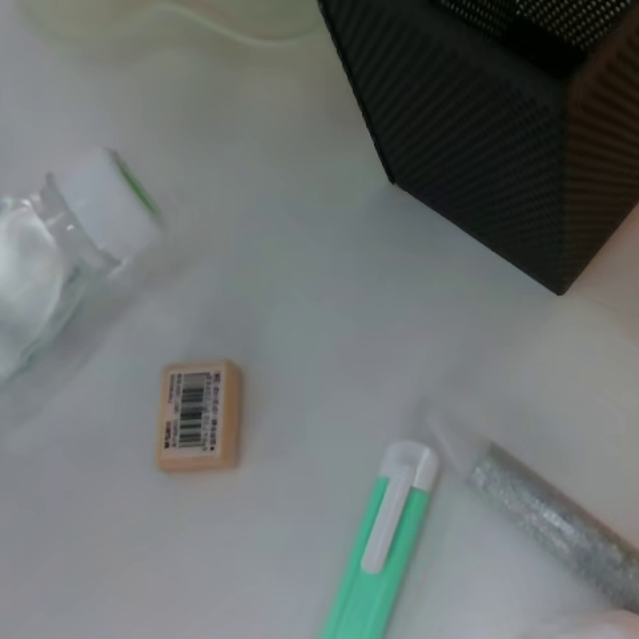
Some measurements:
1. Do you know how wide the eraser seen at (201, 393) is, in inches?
0.9 inches.
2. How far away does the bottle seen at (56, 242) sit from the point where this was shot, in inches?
9.9 inches.
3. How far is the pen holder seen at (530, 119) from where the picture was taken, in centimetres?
16.1 centimetres.
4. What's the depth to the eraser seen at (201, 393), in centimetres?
23.9 centimetres.
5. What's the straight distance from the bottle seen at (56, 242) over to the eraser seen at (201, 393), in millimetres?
66 millimetres.
